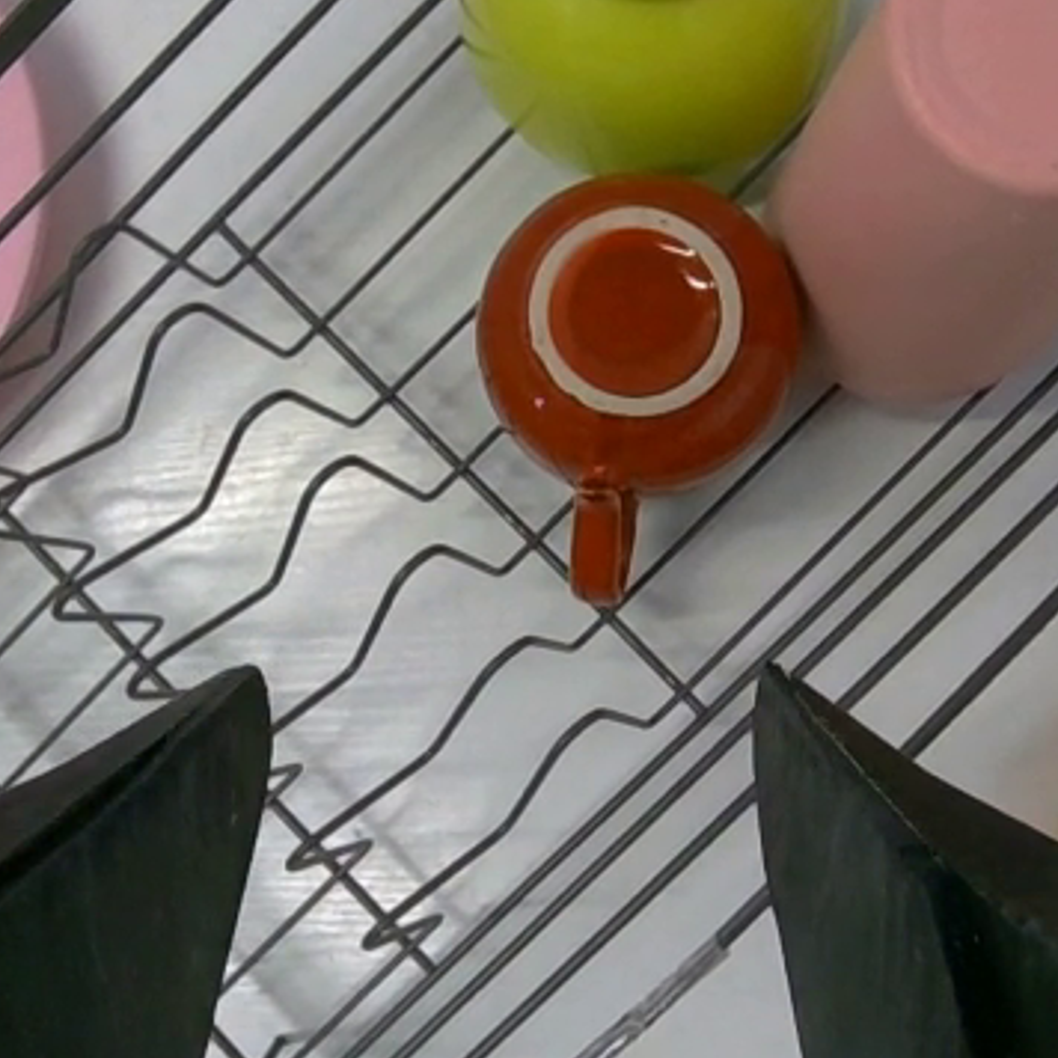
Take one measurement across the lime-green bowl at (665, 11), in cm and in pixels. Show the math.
Actual size ≈ 10.1 cm
Edges: (465, 11), (842, 11)
Size in the image = 842 - 465 = 377 px
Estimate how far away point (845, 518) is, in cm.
35.0
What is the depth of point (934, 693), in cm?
34.7
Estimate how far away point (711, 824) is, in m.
0.351
